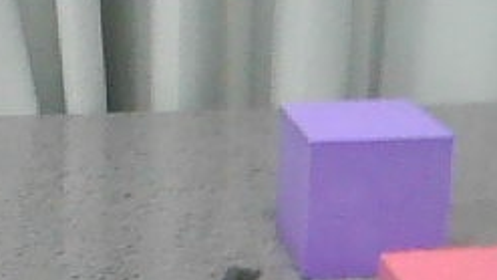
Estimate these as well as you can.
Input: Planning a pinch grasp on the purple cube near <365, 166>: how wide is it in metres? Just the number.
Output: 0.076
